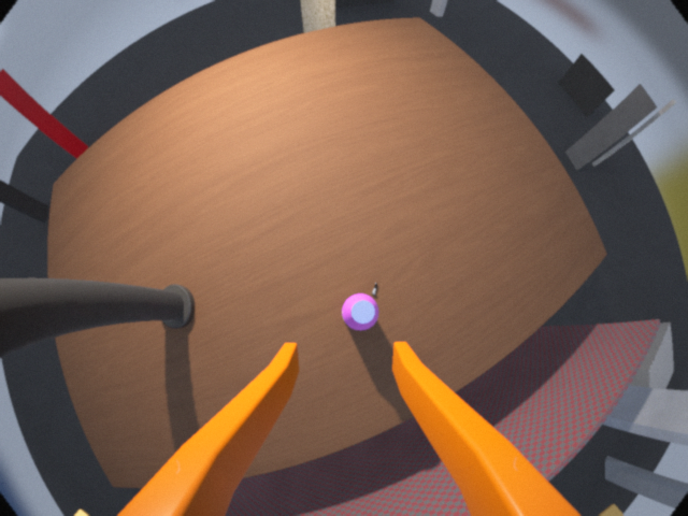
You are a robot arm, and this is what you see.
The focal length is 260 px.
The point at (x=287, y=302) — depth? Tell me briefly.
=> Around 18.0 in.
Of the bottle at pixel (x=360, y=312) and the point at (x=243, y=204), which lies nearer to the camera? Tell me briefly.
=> Going with the bottle at pixel (x=360, y=312).
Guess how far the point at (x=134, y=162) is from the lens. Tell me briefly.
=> 20.9 in from the camera.
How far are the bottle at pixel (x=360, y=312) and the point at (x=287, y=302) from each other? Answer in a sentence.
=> They're about 7.2 in apart.
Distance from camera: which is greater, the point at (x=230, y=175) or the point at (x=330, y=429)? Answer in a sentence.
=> The point at (x=230, y=175) is farther.
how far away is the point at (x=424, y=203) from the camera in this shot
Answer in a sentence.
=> I'd estimate 19.9 in.
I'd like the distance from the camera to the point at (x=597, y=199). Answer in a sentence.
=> It's 54.5 in away.
